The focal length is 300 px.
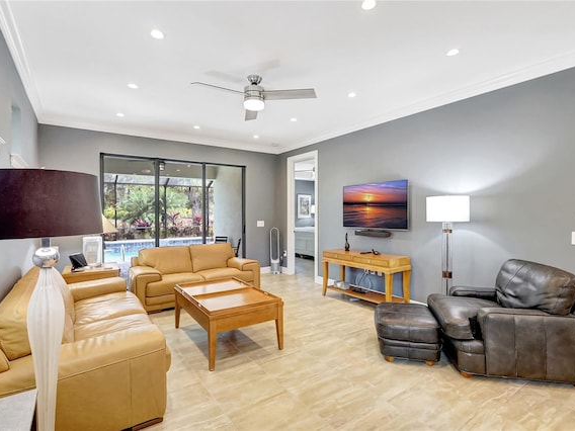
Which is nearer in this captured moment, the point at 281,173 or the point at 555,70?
the point at 555,70

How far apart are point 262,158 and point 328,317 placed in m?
4.07

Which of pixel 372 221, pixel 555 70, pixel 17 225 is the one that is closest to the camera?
pixel 17 225

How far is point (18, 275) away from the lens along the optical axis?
2.64 metres

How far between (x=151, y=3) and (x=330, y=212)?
414 centimetres

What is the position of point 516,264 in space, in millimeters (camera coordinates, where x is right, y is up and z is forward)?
(2147, -460, 2781)

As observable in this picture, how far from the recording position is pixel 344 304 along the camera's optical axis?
4490mm

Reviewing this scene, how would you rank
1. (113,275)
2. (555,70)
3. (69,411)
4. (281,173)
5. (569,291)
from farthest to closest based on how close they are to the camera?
(281,173) → (113,275) → (555,70) → (569,291) → (69,411)

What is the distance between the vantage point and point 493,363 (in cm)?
235

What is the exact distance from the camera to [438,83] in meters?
3.40

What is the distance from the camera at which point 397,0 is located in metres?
2.07

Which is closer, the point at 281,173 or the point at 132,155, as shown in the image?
the point at 132,155

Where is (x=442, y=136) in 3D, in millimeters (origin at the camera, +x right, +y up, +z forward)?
(1985, 1016, 3797)

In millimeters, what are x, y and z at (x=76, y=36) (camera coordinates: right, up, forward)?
(-1773, 1499, 2501)

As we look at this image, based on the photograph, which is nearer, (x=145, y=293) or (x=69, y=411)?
(x=69, y=411)

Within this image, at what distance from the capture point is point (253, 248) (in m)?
6.69

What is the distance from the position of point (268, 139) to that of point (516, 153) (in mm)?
4116

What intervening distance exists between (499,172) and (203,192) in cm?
498

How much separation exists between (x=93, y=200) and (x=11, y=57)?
2345mm

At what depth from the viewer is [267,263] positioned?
6876mm

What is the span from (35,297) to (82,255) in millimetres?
3405

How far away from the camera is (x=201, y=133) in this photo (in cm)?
557

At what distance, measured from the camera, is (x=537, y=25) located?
7.70 feet
